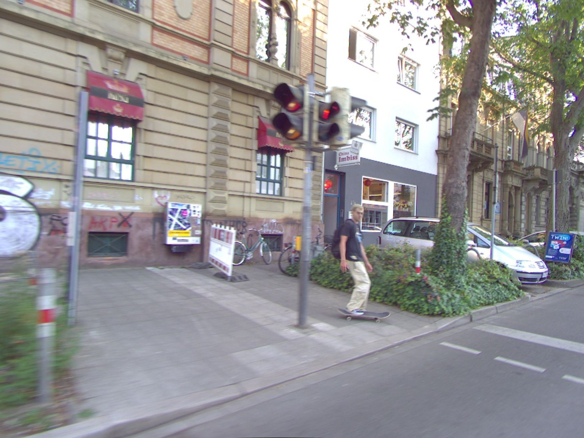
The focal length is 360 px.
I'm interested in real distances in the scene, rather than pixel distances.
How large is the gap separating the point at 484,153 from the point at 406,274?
16.0 meters

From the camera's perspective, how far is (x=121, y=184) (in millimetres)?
8508

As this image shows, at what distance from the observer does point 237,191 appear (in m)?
10.6

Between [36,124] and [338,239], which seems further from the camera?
[36,124]

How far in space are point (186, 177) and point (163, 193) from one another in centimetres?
77

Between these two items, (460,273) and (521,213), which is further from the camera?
(521,213)

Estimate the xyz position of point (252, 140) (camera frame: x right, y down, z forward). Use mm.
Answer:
(-1210, -2319, 10999)

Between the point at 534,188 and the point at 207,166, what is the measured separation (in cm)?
2687

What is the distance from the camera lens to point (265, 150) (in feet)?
37.9

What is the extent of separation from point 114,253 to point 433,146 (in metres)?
15.7

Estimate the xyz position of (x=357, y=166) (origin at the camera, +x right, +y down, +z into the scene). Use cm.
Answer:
(262, -204, 1457)

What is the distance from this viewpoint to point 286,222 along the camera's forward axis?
464 inches

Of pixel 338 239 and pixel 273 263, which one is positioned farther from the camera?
pixel 273 263

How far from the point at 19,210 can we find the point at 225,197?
486 centimetres

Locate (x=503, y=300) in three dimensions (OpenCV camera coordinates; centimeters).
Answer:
(423, 157, 732)

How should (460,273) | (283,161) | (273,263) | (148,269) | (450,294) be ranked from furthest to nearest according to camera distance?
1. (283,161)
2. (273,263)
3. (148,269)
4. (460,273)
5. (450,294)

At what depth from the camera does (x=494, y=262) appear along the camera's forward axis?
8261mm

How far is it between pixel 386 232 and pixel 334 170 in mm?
3491

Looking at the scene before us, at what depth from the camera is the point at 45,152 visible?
752 cm

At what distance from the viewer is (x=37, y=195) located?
24.6 feet

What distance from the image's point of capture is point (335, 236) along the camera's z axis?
566 centimetres

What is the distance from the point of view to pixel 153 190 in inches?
357

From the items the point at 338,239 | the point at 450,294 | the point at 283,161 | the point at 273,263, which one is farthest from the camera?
the point at 283,161
